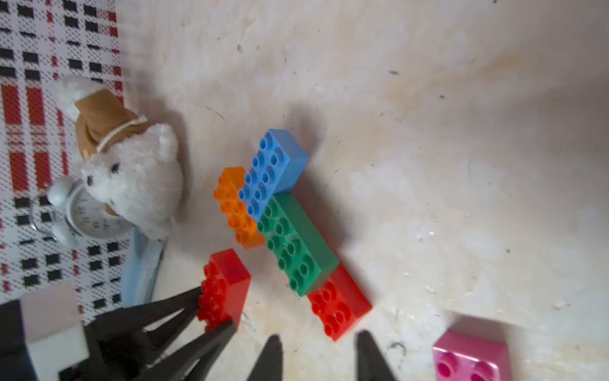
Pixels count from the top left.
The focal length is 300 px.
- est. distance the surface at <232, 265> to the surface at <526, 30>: 21.9 cm.
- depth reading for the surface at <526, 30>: 13.3 cm.
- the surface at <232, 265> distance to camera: 22.7 cm.
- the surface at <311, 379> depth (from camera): 26.4 cm.
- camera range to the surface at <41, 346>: 14.2 cm.
